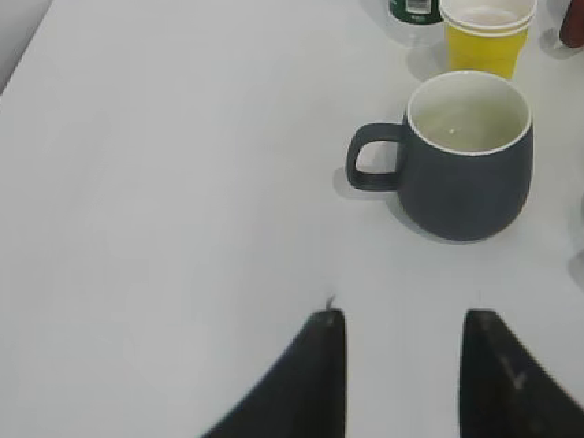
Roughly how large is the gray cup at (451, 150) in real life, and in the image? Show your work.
Real size ≈ 10.8 cm
Edge pixels: (409, 218), (498, 75)
Size in the image = sqrt((498 - 409)^2 + (218 - 75)^2) = 168 px
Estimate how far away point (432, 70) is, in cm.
56.5
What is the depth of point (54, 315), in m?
0.402
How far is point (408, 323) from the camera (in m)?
0.396
